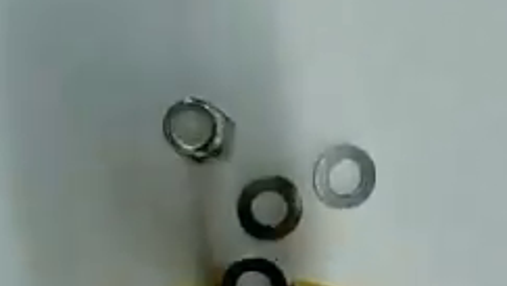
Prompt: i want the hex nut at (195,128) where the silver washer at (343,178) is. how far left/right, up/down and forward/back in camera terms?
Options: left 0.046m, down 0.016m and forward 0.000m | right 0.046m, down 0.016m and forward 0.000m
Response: right 0.046m, down 0.016m and forward 0.000m

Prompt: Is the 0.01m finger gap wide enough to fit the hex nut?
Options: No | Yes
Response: No

